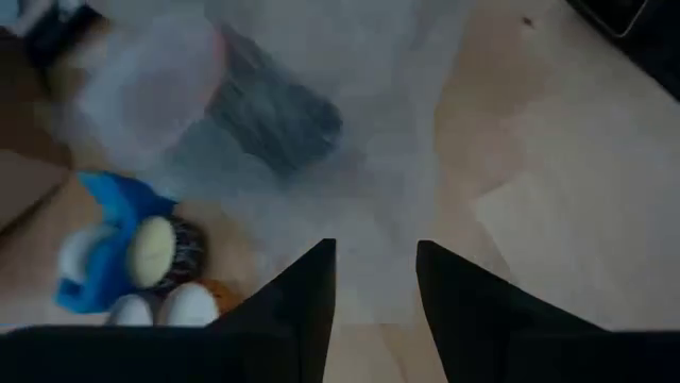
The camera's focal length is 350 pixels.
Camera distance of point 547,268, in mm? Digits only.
190

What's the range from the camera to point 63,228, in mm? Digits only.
396

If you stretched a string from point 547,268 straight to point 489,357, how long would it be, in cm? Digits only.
15.4

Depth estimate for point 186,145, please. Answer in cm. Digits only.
18.3

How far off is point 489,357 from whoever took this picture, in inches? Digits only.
2.5

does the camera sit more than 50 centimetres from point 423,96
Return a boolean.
False

